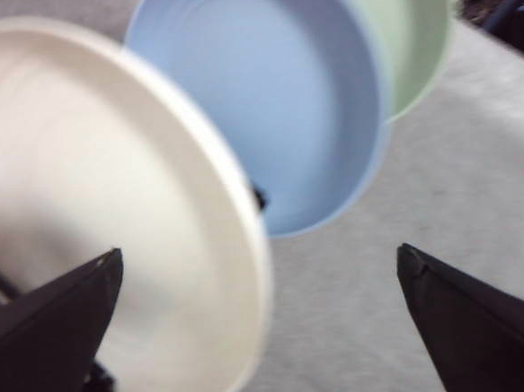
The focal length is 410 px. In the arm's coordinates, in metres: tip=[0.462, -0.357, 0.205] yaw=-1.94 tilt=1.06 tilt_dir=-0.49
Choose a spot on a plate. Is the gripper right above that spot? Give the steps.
Plate: pixel (83, 186)
Spot straight below the gripper: (232, 327)
Error right in the image ≈ -0.082 m
Error up in the image ≈ 0.071 m
Image right, in the arm's axes = (cos(yaw), sin(yaw)) = (cos(-1.94), sin(-1.94)) = (-0.361, -0.933)
Image up, in the arm's axes = (-sin(yaw), cos(yaw)) = (0.933, -0.361)
Move = error right * image right + error up * image up = -0.082 * (-0.361, -0.933) + 0.071 * (0.933, -0.361) = (0.096, 0.051) m
Target = tip + move = (0.462, -0.357) + (0.096, 0.051) = (0.558, -0.306) m
Length of the move = sqrt(0.096^2 + 0.051^2) = 0.109 m
Lined up (within 0.02 m)? 0.109 >= 0.02, so no
